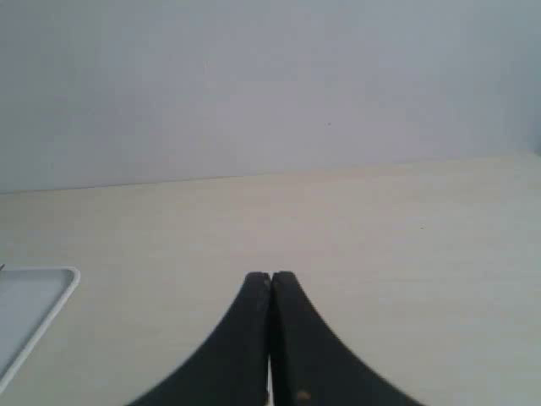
- Does reaching the white tray at (x=35, y=293) mean moving the hand left or right?
- left
- Depth to the white tray at (x=35, y=293), please.
- 45.5 cm
